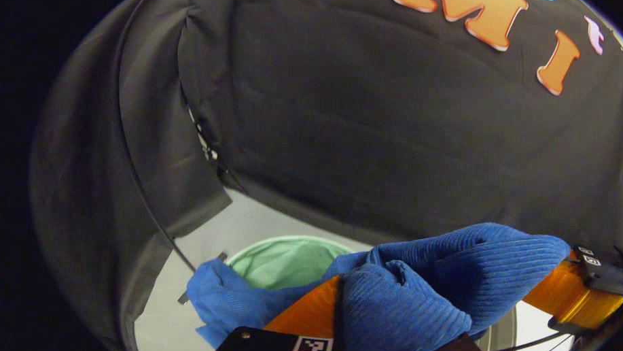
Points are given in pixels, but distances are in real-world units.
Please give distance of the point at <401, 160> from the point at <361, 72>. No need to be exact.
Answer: Roughly 306 millimeters in a straight line.
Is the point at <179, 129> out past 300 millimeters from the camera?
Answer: Yes
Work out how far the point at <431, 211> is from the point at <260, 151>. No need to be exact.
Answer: Close to 646 millimeters.
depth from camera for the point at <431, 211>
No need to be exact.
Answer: I'd estimate 670 millimeters.
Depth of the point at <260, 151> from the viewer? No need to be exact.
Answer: Close to 740 millimeters.
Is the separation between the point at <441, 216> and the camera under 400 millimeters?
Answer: No
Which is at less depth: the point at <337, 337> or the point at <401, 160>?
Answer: The point at <337, 337>, it seems.
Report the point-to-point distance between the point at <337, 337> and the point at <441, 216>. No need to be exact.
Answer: Just about 755 millimeters.
